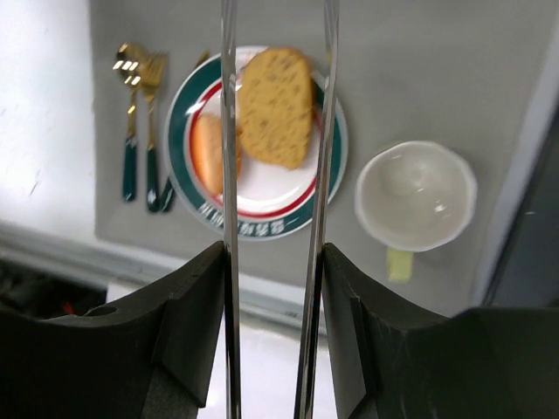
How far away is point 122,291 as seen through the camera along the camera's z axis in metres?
0.475

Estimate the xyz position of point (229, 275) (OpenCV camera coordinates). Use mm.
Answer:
(-24, 28, 142)

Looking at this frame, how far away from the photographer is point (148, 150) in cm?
40.3

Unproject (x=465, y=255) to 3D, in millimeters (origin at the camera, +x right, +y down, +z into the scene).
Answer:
(181, 49, 347)

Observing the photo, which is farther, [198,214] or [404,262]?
[198,214]

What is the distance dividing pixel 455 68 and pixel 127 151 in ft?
1.208

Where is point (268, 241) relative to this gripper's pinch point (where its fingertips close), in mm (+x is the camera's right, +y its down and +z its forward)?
(-16, 21, 249)

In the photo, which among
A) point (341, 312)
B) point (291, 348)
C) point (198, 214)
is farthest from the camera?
point (291, 348)

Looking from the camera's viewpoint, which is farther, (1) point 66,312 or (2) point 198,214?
(1) point 66,312

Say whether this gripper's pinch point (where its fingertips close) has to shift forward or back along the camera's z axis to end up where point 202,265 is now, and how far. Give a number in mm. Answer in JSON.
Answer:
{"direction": "back", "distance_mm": 36}

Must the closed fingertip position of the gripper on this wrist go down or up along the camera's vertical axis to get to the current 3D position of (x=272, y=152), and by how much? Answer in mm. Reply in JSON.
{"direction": "up", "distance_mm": 75}

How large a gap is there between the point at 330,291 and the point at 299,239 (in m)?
0.274

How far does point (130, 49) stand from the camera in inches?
14.98

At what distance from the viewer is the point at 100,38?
38.2cm

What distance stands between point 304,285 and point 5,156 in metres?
0.451

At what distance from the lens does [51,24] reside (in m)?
0.414

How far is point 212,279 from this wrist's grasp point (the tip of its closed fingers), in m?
0.037

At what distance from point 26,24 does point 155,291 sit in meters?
0.505

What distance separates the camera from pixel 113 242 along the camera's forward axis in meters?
0.450

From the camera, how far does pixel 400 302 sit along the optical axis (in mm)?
83

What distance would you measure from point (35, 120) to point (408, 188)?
1.561ft

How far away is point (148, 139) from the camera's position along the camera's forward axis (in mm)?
407

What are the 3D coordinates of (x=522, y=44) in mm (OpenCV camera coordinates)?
(206, -143, 297)

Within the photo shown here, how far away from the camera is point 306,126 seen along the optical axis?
330 millimetres

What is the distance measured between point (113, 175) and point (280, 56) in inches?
10.12

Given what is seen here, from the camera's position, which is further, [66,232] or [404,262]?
[66,232]

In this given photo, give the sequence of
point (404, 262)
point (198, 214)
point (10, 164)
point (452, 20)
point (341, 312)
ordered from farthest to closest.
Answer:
1. point (10, 164)
2. point (198, 214)
3. point (452, 20)
4. point (404, 262)
5. point (341, 312)
